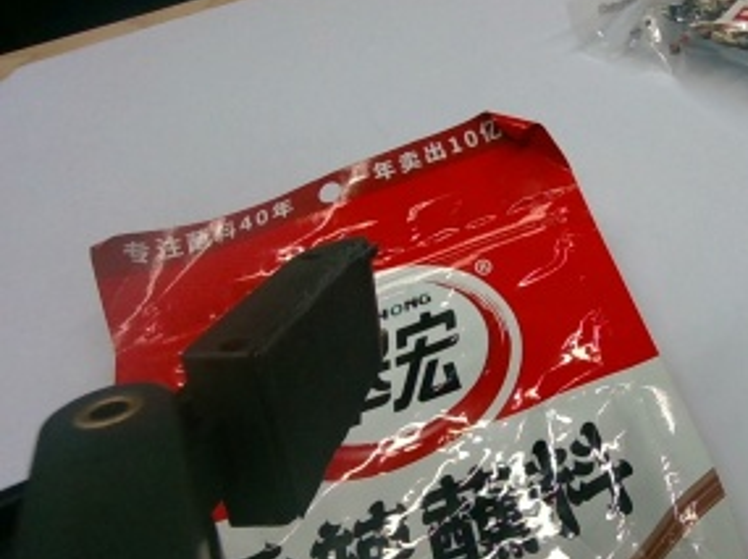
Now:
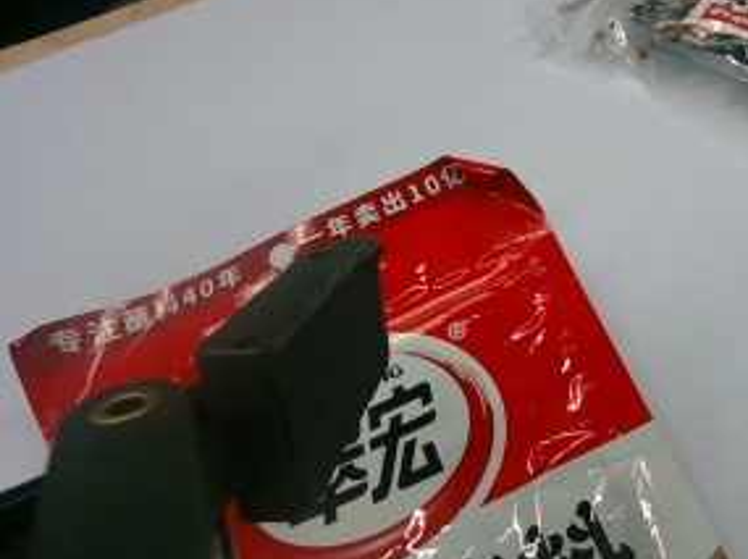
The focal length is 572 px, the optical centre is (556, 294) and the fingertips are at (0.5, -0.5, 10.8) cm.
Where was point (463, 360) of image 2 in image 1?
[487, 293]
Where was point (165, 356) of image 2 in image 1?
[221, 274]
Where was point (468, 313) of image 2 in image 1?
[494, 252]
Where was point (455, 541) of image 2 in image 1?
[466, 449]
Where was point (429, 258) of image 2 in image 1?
[462, 203]
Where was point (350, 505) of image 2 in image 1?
[373, 411]
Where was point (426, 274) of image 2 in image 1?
[459, 217]
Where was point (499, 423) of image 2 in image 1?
[516, 350]
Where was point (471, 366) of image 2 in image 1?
[494, 298]
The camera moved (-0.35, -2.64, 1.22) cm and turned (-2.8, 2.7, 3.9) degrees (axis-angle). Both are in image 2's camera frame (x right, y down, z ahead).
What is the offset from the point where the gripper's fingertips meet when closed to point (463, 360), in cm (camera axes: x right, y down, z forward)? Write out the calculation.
In image 1: (487, 293)
Lens distortion: small
With the camera's turn undone = (487, 293) rotated by (2.8, -2.7, -3.9) degrees = (459, 271)
Shift in y = 271 - 360 = -89 px
Pixels from centre = 271 - 294 = -23 px
Depth = (focal length · move down - pixels from centre · move ahead) / shift = (572 · (-2.64) - (-23) · 1.22) / (-89) = (-1510.08 - (-28.06)) / (-89) = -1482.02 / (-89) = 16.7 cm
Right of the camera = (x - centre x) · depth / focal length = (463 - 556) · 16.7 / 572 = -2.7 cm
Down from the camera = (y - centre y) · depth / focal length = (360 - 294) · 16.7 / 572 = 1.9 cm
Offset = (right, down, depth) - fingertips = (-2.7, 1.9, 16.7) - (0.5, -0.5, 10.8) = (-3.2, 2.4, 5.9) cm
Between the fingers? no
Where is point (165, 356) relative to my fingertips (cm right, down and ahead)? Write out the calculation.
In image 1: (221, 274)
Lens distortion: small
With the camera's turn undone = (221, 274) rotated by (2.8, -2.7, -3.9) degrees = (181, 269)
Shift in y = 269 - 356 = -87 px
Pixels from centre = 269 - 294 = -25 px
Depth = (focal length · move down - pixels from centre · move ahead) / shift = (572 · (-2.64) - (-25) · 1.22) / (-87) = (-1510.08 - (-30.5)) / (-87) = -1479.58 / (-87) = 17.0 cm
Right of the camera = (x - centre x) · depth / focal length = (165 - 556) · 17.0 / 572 = -11.6 cm
Down from the camera = (y - centre y) · depth / focal length = (356 - 294) · 17.0 / 572 = 1.8 cm
Offset = (right, down, depth) - fingertips = (-11.6, 1.8, 17.0) - (0.5, -0.5, 10.8) = (-12.1, 2.3, 6.2) cm
Between the fingers? no
